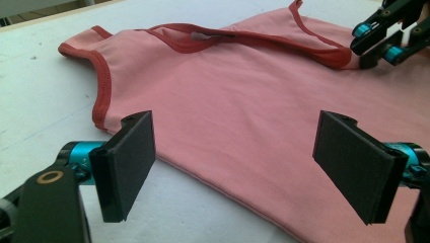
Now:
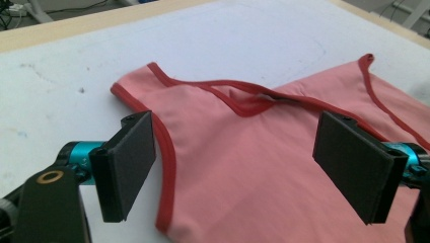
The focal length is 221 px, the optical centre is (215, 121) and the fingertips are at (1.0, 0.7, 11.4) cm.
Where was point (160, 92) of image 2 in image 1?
[102, 41]
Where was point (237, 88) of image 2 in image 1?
[171, 28]
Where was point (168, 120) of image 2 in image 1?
[109, 57]
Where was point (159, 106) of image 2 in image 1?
[101, 51]
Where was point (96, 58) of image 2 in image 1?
[48, 36]
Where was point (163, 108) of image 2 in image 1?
[105, 51]
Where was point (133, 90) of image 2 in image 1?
[78, 45]
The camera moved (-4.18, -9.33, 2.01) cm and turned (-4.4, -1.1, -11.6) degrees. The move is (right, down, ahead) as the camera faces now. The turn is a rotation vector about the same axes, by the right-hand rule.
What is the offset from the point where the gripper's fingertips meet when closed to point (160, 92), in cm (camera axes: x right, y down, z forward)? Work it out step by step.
Same point in image 1: (102, 41)
Lens distortion: small
Without the rotation = (102, 41) rotated by (4.4, 1.1, 11.6) degrees = (124, 1)
Disparity in y = 1 - 92 = -91 px
Pixels from centre = 1 - 121 = -120 px
Depth = (focal length * move down - pixels from centre * move ahead) / disparity = (221 * (-9.33) - (-120) * 2.01) / (-91) = (-2061.93 - (-241.2)) / (-91) = -1820.73 / (-91) = 20.0 cm
Right of the camera = (x - centre x) * depth / focal length = (160 - 215) * 20.0 / 221 = -5.0 cm
Down from the camera = (y - centre y) * depth / focal length = (92 - 121) * 20.0 / 221 = -2.6 cm
Offset = (right, down, depth) - fingertips = (-5.0, -2.6, 20.0) - (1.0, 0.7, 11.4) = (-6.0, -3.3, 8.6) cm
If I closed now, would that point be between the fingertips? no
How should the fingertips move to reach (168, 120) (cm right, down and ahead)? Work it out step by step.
Same point in image 1: (109, 57)
Lens distortion: small
Without the rotation = (109, 57) rotated by (4.4, 1.1, 11.6) degrees = (128, 19)
Disparity in y = 19 - 120 = -101 px
Pixels from centre = 19 - 121 = -102 px
Depth = (focal length * move down - pixels from centre * move ahead) / disparity = (221 * (-9.33) - (-102) * 2.01) / (-101) = (-2061.93 - (-205.02)) / (-101) = -1856.91 / (-101) = 18.4 cm
Right of the camera = (x - centre x) * depth / focal length = (168 - 215) * 18.4 / 221 = -3.9 cm
Down from the camera = (y - centre y) * depth / focal length = (120 - 121) * 18.4 / 221 = -0.1 cm
Offset = (right, down, depth) - fingertips = (-3.9, -0.1, 18.4) - (1.0, 0.7, 11.4) = (-4.9, -0.8, 7.0) cm
If I closed now, would that point be between the fingertips? no
